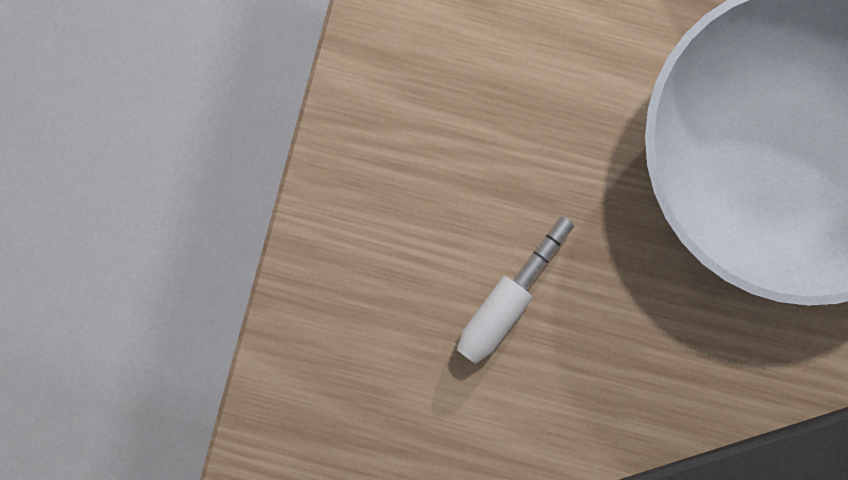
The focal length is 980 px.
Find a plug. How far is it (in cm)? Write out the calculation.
Position in the image: (509, 298)
Edge pixels: (466, 356), (569, 219)
Apparent span = sqrt((569 - 466)^2 + (356 - 219)^2) = 171 px
True span ≈ 6.1 cm
Depth = focal length * true span / apparent span = 980 * 6.1 / 171 = 35.0 cm
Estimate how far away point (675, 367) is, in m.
0.35
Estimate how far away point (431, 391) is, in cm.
35.5
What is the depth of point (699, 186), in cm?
35.3
